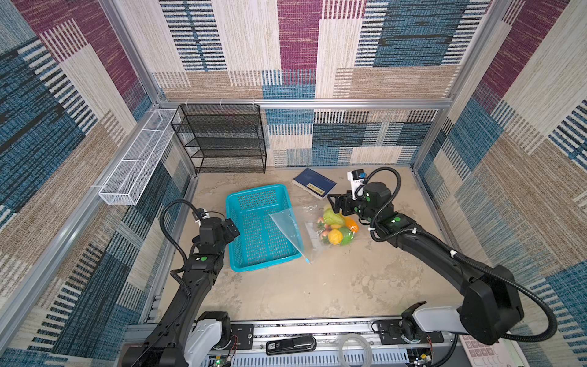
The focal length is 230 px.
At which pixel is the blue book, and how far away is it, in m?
(314, 183), 1.144 m
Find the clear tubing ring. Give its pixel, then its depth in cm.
(341, 360), 71.0 cm
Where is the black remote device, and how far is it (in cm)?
(308, 342), 68.8 cm
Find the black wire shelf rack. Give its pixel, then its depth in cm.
(217, 139), 111.8 cm
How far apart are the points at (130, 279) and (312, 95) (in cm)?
95.2
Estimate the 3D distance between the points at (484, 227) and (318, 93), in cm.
79.4
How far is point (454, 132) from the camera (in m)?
0.96
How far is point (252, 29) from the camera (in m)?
0.76
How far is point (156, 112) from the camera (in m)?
0.90
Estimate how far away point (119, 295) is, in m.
0.74
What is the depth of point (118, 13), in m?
0.71
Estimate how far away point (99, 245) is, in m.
0.67
